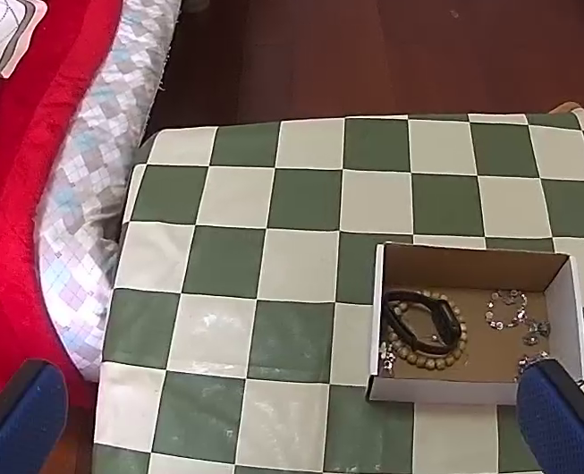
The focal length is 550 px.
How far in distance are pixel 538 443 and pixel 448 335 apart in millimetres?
388

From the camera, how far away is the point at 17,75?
0.64m

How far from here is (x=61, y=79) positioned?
646mm

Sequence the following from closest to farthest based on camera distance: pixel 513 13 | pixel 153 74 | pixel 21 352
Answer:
pixel 21 352 < pixel 153 74 < pixel 513 13

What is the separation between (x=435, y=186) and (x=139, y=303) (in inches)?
12.89

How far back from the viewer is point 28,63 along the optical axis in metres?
0.66

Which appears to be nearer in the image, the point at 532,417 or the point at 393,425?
the point at 532,417

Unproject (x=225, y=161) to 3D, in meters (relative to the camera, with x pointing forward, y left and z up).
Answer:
(0.605, 0.074, 0.084)

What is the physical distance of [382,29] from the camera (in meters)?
1.38

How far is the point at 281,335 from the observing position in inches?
19.46

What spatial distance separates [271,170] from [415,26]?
3.266ft

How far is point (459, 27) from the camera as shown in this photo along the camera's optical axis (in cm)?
137.4

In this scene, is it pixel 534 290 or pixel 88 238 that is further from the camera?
pixel 88 238

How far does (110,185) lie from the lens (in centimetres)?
61.6

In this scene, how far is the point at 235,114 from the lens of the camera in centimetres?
124.5

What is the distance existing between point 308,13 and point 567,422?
1499mm

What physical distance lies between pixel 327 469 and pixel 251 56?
1142 mm

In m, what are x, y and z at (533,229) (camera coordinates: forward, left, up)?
(0.533, -0.251, 0.005)

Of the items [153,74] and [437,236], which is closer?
[437,236]

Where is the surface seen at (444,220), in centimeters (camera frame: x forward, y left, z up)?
(54.8, -15.7, 1.6)

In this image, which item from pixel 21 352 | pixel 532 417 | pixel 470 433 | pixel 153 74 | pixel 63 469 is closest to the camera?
pixel 532 417

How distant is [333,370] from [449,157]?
27.3 centimetres

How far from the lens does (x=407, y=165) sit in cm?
58.8
